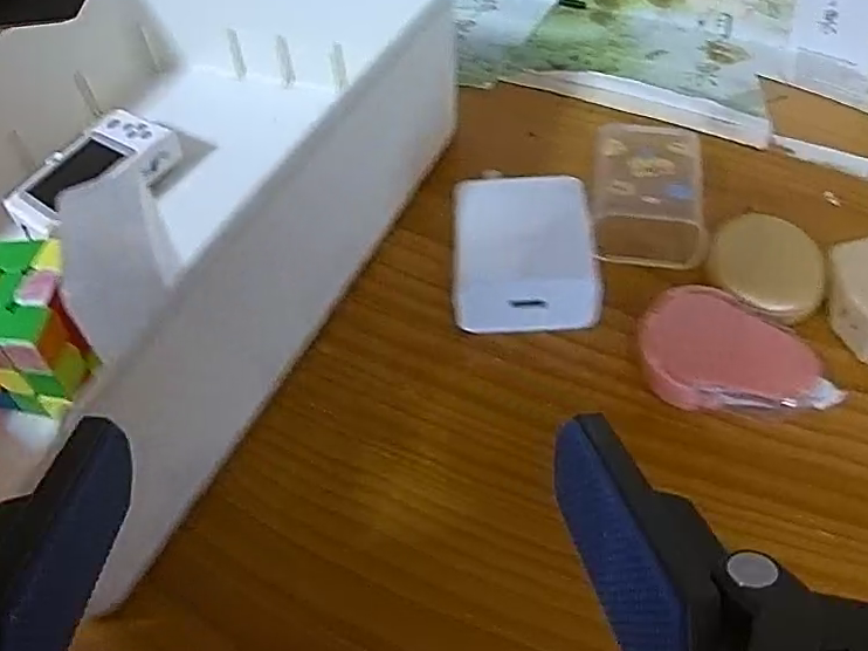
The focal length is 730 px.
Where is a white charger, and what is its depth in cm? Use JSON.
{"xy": [525, 273], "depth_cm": 25.9}
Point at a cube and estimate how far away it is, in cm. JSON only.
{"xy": [6, 330], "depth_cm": 25.0}
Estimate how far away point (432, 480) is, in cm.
24.0
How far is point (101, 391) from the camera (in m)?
0.184
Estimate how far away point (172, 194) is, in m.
0.375
